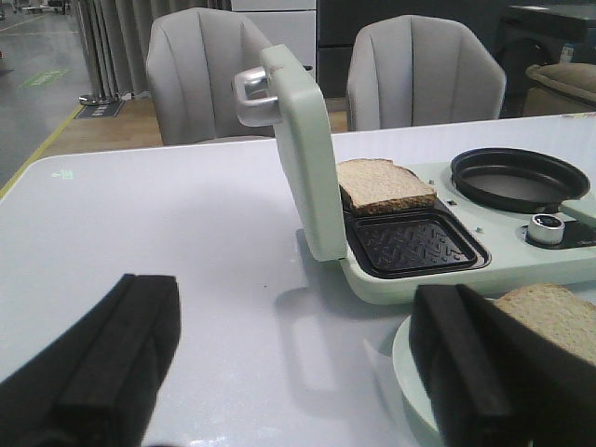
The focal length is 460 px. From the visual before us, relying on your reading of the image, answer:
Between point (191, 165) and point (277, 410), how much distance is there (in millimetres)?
538

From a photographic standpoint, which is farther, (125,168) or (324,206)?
(125,168)

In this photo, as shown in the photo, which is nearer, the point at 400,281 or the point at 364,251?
the point at 400,281

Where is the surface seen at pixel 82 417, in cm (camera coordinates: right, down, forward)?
(-3.2, 3.2, 6.9)

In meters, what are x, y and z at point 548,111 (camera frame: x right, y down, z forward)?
(0.951, -0.348, 1.752)

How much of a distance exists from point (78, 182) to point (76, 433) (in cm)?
78.1

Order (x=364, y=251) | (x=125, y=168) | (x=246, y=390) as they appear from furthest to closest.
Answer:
(x=125, y=168)
(x=364, y=251)
(x=246, y=390)

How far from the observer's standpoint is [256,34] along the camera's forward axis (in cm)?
167.5

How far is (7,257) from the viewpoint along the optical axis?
58.3cm

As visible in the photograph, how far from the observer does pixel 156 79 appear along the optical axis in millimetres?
1531

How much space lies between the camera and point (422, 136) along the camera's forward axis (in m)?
0.941

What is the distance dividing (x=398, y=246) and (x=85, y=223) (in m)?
0.443

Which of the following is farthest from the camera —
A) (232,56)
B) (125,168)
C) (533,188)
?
(232,56)

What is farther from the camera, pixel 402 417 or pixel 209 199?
pixel 209 199

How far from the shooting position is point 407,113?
1.461m

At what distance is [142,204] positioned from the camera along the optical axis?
27.70 inches

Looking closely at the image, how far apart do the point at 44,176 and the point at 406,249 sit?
64.1 centimetres

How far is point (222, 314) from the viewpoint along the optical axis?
0.485m

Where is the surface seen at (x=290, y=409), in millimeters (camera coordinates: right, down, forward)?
(-7, 173, 384)

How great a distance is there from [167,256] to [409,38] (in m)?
1.132

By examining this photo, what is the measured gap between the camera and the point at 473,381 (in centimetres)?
7.9

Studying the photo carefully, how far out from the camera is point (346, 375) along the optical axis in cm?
41.2
